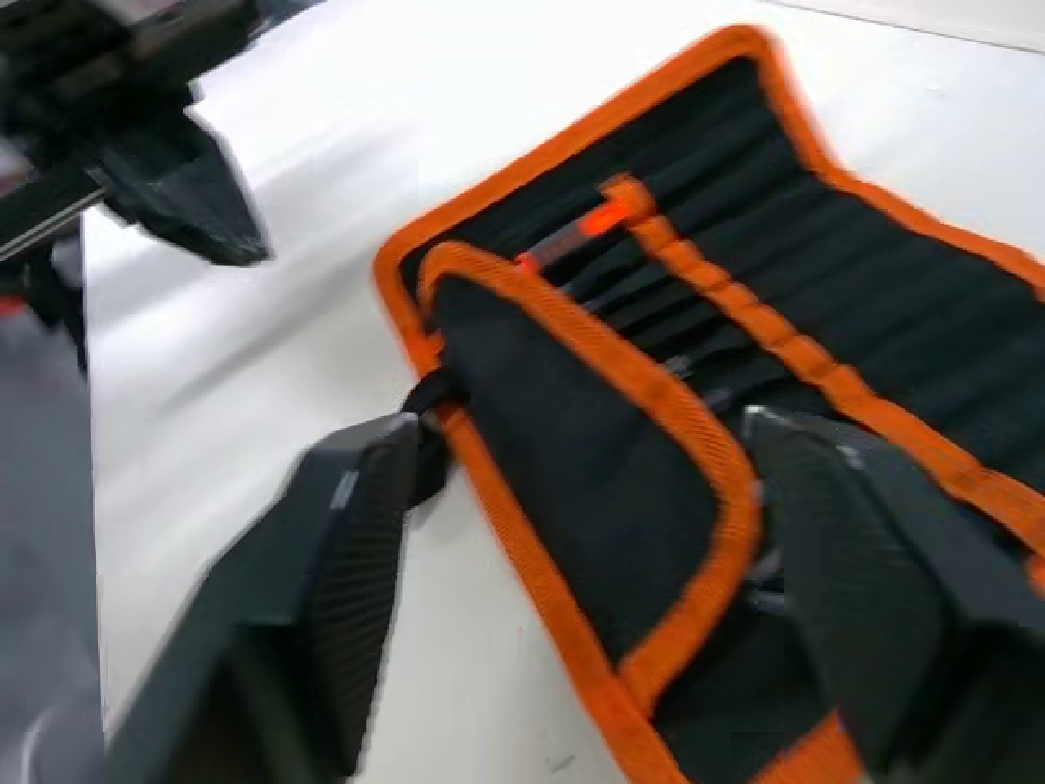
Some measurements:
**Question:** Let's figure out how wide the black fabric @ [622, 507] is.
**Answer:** Around 4.1 cm across.

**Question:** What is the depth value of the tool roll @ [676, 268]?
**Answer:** Its depth is about 20.1 cm.

